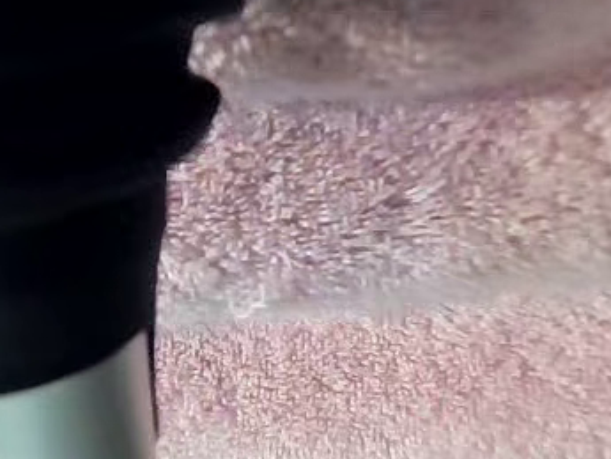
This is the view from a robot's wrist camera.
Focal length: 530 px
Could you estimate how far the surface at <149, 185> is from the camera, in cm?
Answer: roughly 10.8 cm
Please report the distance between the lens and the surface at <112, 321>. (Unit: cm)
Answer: roughly 8.2 cm
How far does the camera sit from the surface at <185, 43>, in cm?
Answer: roughly 11.3 cm
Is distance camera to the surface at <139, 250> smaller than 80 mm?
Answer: no
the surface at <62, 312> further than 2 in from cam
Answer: yes
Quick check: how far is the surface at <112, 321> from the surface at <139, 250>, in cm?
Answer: roughly 3.0 cm
